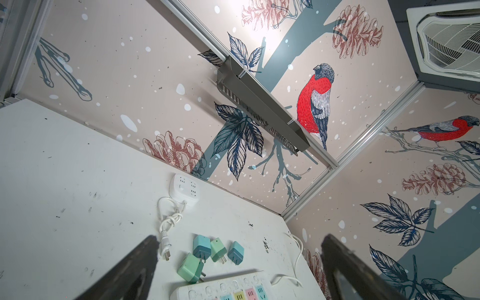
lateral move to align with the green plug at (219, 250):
left 5 cm
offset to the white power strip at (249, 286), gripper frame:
right 3 cm, down 41 cm, forward 17 cm
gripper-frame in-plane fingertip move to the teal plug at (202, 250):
left 9 cm, down 32 cm
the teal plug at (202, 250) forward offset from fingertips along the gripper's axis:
21 cm
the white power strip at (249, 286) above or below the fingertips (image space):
below
